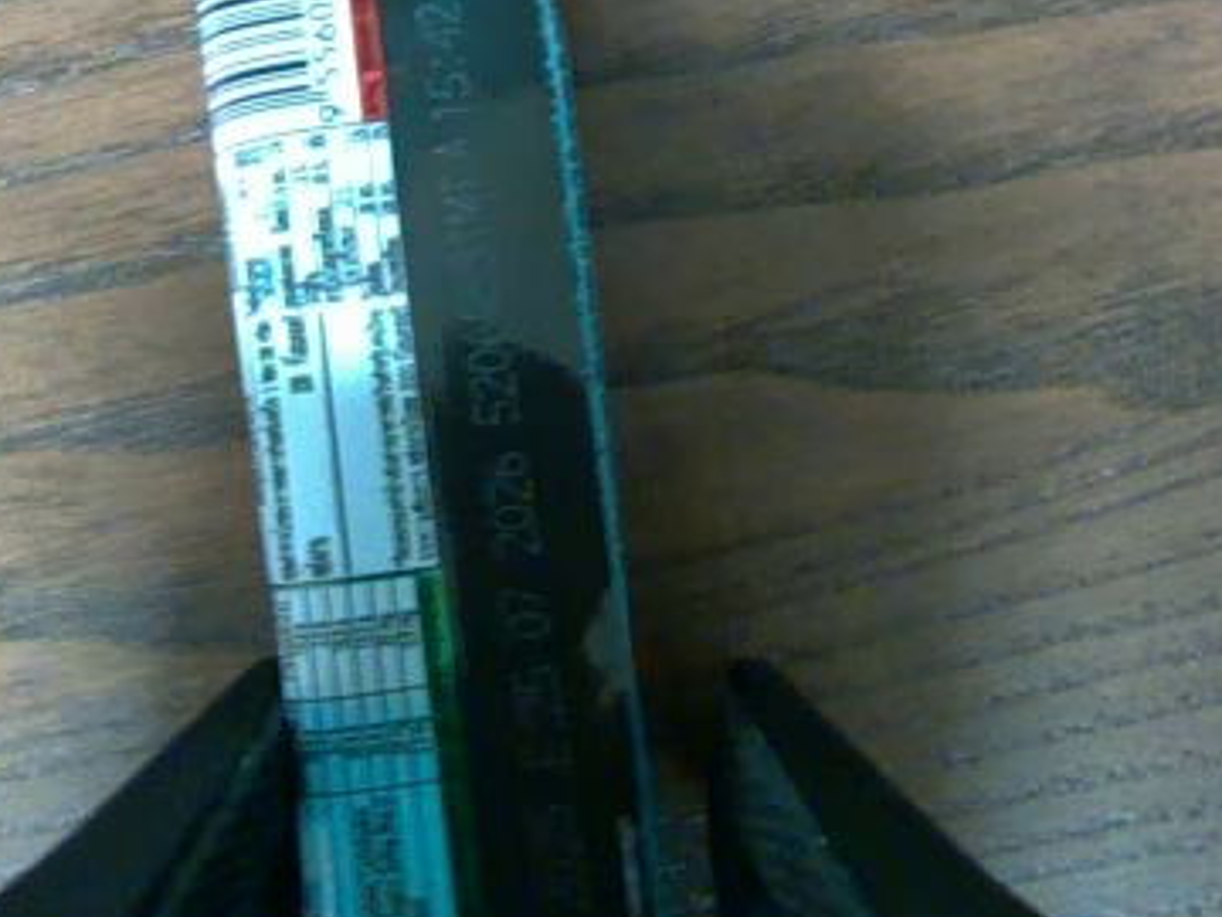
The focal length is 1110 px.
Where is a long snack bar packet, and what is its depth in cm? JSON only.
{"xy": [385, 73], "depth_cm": 8.5}
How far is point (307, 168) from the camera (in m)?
0.09
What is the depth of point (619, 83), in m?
0.10
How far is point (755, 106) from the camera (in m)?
0.10
